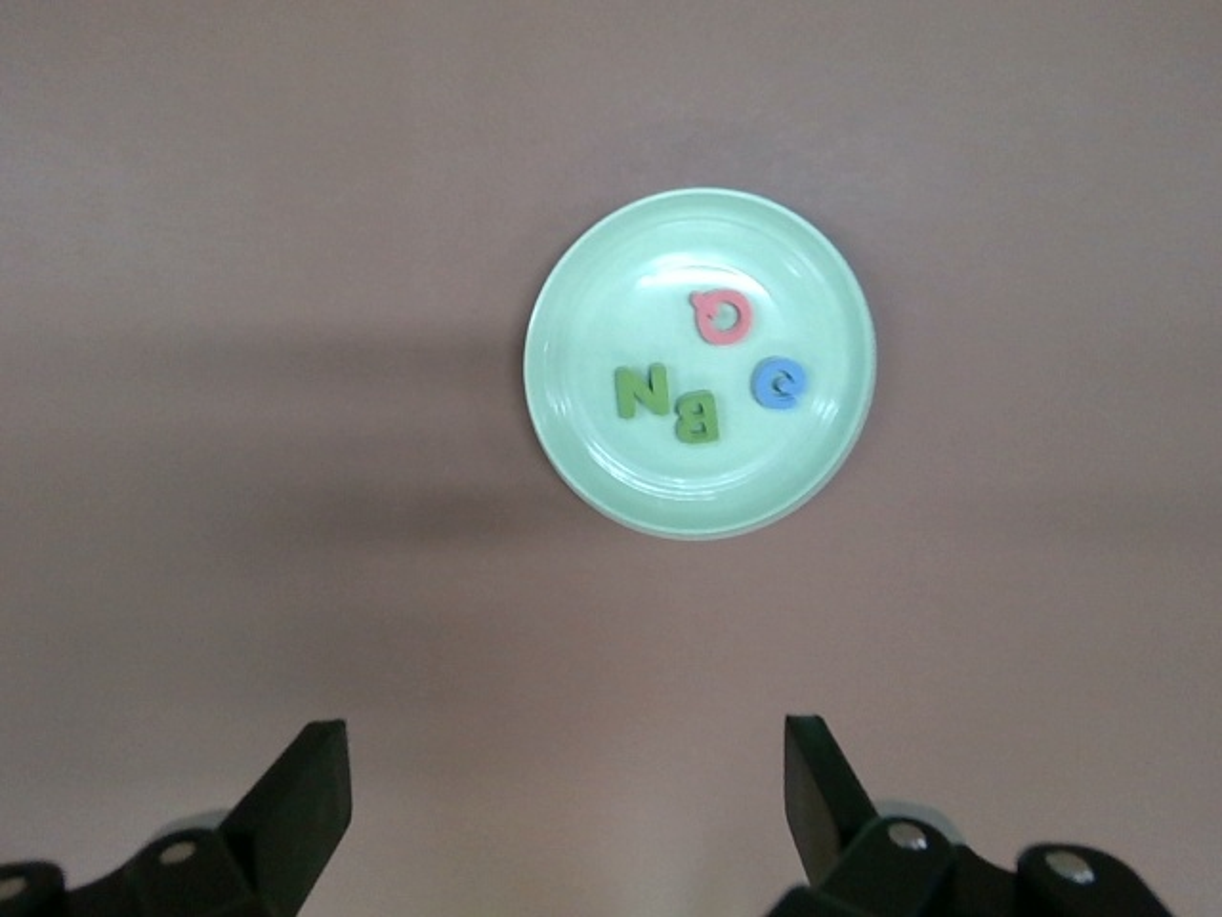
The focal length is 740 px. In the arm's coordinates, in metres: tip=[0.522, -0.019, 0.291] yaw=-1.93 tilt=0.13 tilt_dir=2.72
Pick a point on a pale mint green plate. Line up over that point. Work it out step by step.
Pale mint green plate: pixel (715, 463)
Going straight down, the gripper lands at: (596, 442)
Offset right in the picture ≈ 0.072 m
Offset up in the picture ≈ -0.015 m
Picture right, in the arm's axes = (cos(yaw), sin(yaw)) = (cos(-1.93), sin(-1.93)) = (-0.352, -0.936)
Picture up, in the arm's axes = (-sin(yaw), cos(yaw)) = (0.936, -0.352)
Move = offset right × picture right + offset up × picture up = 0.072 × (-0.352, -0.936) + (-0.015) × (0.936, -0.352) = (-0.039, -0.062) m
New position = tip + move = (0.522, -0.019) + (-0.039, -0.062) = (0.483, -0.081) m
Distance to move = √((-0.039)² + (-0.062)²) = 0.073 m
Already lined up (within 0.02 m)? 0.073 ≥ 0.02, so no
